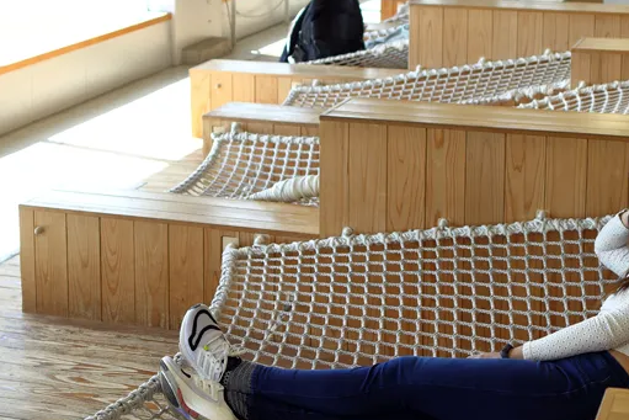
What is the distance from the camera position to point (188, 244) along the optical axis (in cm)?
375

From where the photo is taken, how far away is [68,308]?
12.8ft

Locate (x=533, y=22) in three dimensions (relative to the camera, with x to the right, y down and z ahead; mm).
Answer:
(946, -806, 5805)

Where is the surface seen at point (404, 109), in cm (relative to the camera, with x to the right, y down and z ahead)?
(24, -27, 360)

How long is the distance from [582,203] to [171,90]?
435 centimetres

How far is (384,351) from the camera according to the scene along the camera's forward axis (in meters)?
3.35

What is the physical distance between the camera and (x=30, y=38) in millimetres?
6844

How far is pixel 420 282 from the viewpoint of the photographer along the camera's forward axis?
340 cm

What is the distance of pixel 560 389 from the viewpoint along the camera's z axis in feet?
8.68

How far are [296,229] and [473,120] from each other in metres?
0.57

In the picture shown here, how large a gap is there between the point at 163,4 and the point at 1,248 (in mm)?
3653

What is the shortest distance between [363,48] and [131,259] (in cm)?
317

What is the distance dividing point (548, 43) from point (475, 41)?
328 mm

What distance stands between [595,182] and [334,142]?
0.70 metres

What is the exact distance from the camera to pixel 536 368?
2677 millimetres

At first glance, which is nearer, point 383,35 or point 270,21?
point 383,35

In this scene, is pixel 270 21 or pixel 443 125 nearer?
pixel 443 125

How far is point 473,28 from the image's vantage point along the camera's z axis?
5.92 meters

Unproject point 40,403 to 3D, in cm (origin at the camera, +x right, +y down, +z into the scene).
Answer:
(-66, 46, 332)

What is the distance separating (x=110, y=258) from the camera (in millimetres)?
3835

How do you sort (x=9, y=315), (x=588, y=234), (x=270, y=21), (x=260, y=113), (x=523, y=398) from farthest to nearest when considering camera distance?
(x=270, y=21) → (x=260, y=113) → (x=9, y=315) → (x=588, y=234) → (x=523, y=398)

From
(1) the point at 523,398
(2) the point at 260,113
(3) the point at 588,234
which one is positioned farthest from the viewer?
(2) the point at 260,113

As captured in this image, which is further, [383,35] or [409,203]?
[383,35]
